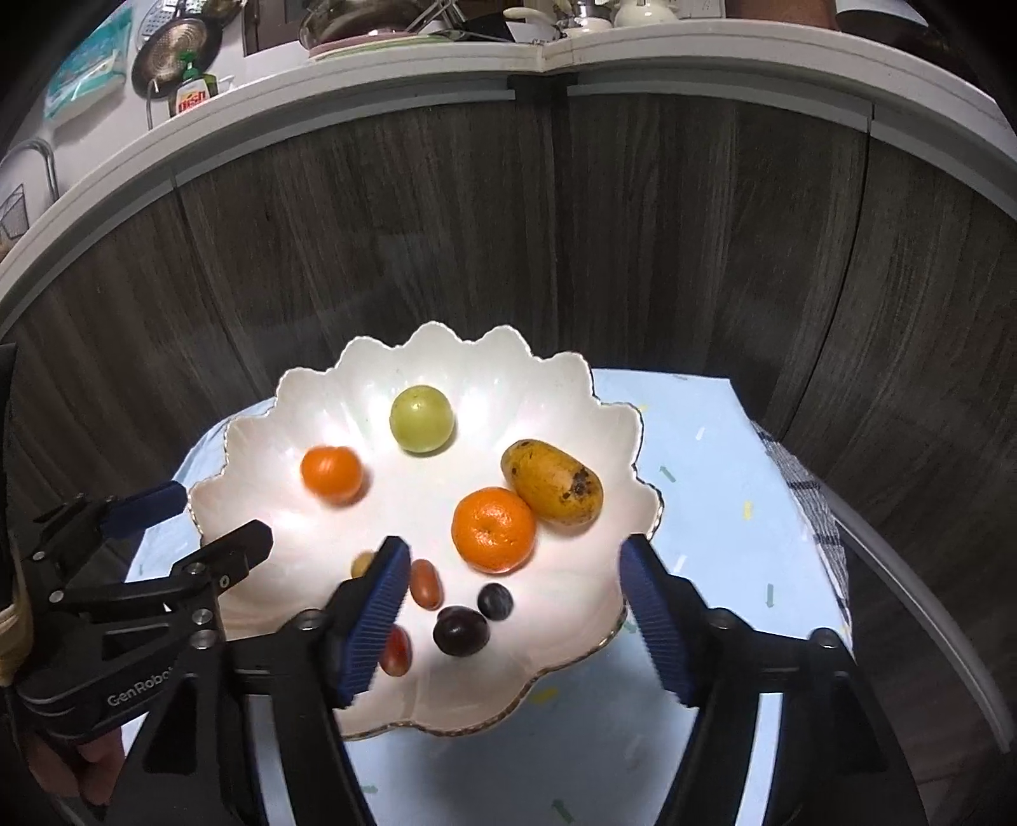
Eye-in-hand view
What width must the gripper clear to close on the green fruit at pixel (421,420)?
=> Around 46 millimetres.
